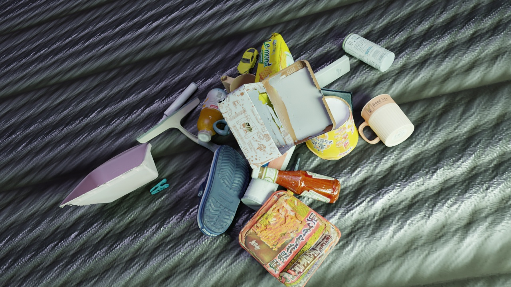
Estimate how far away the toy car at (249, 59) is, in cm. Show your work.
Edges: (254, 48), (241, 74)
Actual size across the line of sight: about 9.3 cm
Apparent size = sqrt((254 - 241)^2 + (74 - 48)^2) = 29 px
Focal length: about 370 px
Distance from the camera = focal length * actual size / apparent size = 370 * 9.3 / 29 = 118.7 cm
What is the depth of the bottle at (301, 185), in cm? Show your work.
Edges: (253, 169), (339, 192)
Actual size across the line of sight: about 20.8 cm
Apparent size = sqrt((339 - 253)^2 + (192 - 169)^2) = 89 px
Distance from the camera = focal length * actual size / apparent size = 370 * 20.8 / 89 = 86.5 cm
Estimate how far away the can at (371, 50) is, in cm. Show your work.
Edges: (344, 39), (392, 64)
Actual size across the line of sight: about 15.5 cm
Apparent size = sqrt((392 - 344)^2 + (64 - 39)^2) = 54 px
Distance from the camera = focal length * actual size / apparent size = 370 * 15.5 / 54 = 106.2 cm
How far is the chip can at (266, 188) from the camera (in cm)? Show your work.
Edges: (295, 147), (242, 202)
Actual size across the line of sight: about 19.3 cm
Apparent size = sqrt((295 - 242)^2 + (202 - 147)^2) = 76 px
Distance from the camera = focal length * actual size / apparent size = 370 * 19.3 / 76 = 94.0 cm
